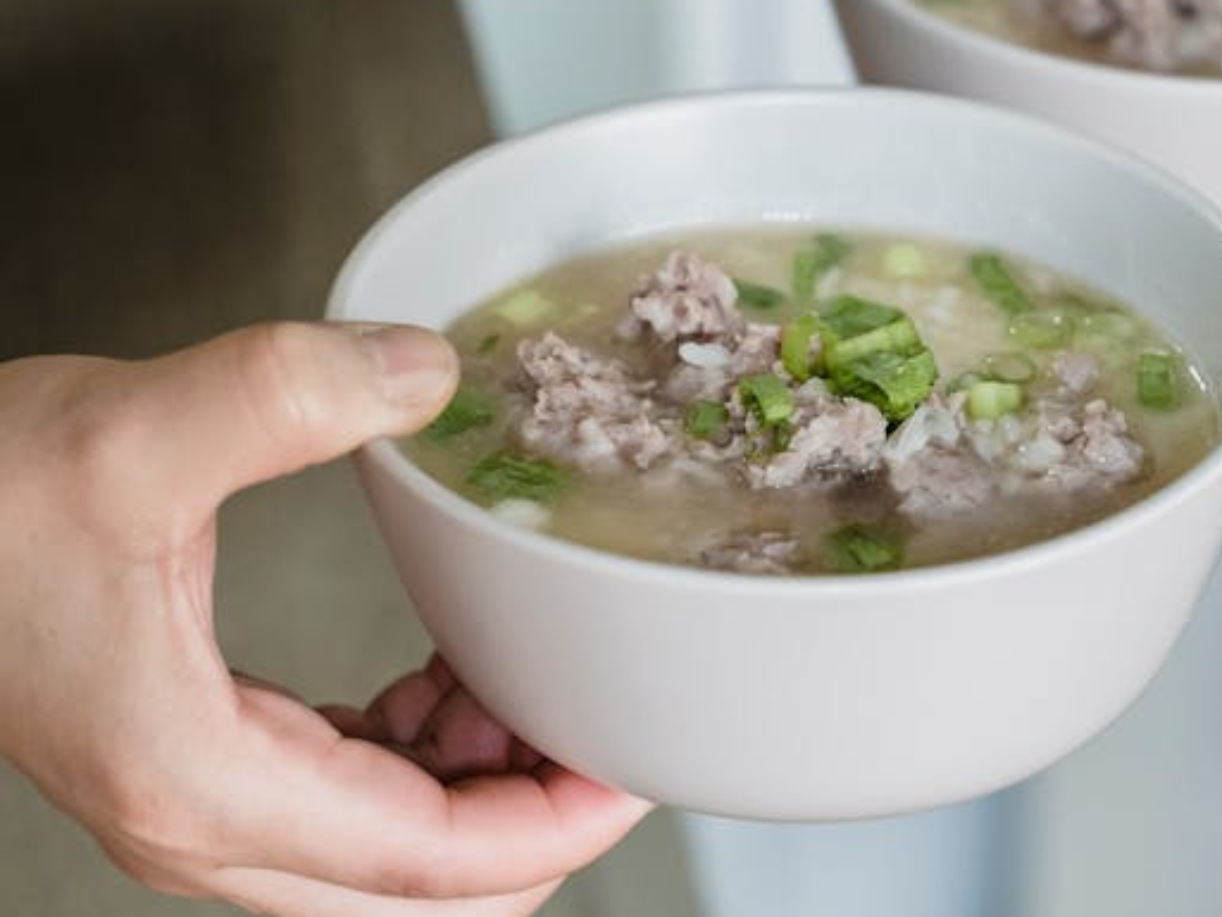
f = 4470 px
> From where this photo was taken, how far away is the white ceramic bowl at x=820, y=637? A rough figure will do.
0.65 m
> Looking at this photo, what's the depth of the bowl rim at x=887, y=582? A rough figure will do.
0.65 m
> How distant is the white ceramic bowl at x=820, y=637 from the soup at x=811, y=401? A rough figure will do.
0.08 m
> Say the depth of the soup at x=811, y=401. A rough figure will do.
0.73 m
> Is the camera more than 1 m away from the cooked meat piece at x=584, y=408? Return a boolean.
false
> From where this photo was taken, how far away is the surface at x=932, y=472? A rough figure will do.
0.73 m
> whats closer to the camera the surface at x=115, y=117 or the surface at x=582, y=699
the surface at x=582, y=699
